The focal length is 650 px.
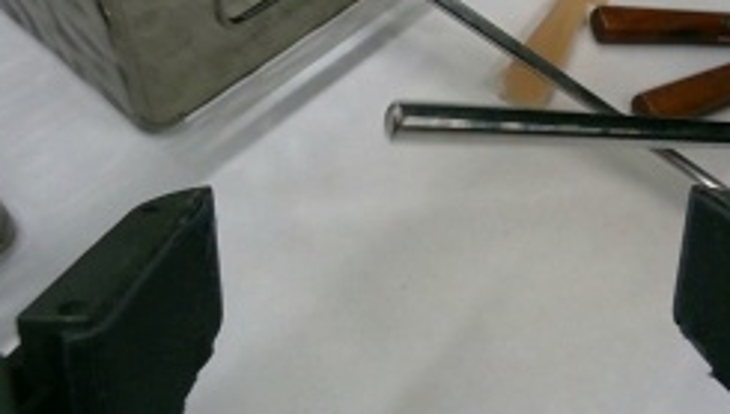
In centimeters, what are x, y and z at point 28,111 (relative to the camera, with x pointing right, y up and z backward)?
(-12.0, 3.4, -23.5)

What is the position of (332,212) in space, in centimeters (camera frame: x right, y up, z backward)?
(-1.1, -0.2, -22.3)

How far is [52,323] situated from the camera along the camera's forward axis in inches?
2.62

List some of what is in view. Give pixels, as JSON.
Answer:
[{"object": "held rod", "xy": [600, 126]}]

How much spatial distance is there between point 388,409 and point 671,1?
0.779ft

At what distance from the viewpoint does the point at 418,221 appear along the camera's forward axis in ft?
0.733

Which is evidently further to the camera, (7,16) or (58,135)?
(7,16)

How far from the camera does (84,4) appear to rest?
19.3 cm

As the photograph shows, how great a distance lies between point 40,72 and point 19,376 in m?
0.207

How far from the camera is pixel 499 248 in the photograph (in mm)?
220

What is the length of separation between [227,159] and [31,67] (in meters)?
0.086

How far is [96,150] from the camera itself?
0.228 meters

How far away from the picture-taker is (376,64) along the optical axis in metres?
0.261

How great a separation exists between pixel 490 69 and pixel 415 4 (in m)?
0.048

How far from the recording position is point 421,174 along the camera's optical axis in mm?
234

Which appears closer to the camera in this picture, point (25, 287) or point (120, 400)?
point (120, 400)

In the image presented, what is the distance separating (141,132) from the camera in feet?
0.768

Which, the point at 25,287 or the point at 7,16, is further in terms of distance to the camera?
the point at 7,16
